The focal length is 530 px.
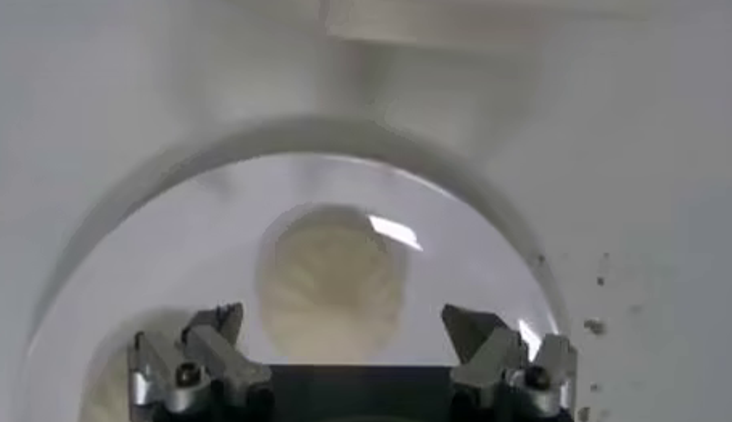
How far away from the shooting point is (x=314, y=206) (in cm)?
29.4

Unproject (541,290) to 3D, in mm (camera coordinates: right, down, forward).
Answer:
(99, 45, 313)

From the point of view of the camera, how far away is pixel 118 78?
11.43 inches

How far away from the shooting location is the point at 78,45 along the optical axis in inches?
11.24

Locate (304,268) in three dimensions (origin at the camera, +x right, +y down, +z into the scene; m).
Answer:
(-0.036, 0.033, 0.302)

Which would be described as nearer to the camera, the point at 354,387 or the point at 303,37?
the point at 354,387

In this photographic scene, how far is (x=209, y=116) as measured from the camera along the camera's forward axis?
0.302 meters

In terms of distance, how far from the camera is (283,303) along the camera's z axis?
30.2cm

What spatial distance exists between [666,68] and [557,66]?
78mm

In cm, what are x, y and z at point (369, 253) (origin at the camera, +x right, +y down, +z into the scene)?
(0.1, 2.4, 30.6)

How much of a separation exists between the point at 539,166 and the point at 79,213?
28.1cm

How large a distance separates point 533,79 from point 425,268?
14.1 centimetres

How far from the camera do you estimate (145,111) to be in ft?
0.964

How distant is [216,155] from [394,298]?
0.135 m

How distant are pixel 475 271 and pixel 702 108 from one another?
0.200m

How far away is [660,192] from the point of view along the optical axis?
0.364 m

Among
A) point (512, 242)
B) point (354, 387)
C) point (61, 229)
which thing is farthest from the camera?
point (512, 242)

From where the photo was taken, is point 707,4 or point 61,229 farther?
point 707,4

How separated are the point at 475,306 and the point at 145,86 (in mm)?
234

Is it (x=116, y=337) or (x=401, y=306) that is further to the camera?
(x=401, y=306)

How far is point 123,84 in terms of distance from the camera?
0.955 ft

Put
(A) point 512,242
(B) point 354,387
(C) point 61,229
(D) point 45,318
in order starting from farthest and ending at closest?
(A) point 512,242
(C) point 61,229
(D) point 45,318
(B) point 354,387

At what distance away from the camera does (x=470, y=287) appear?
0.318 m
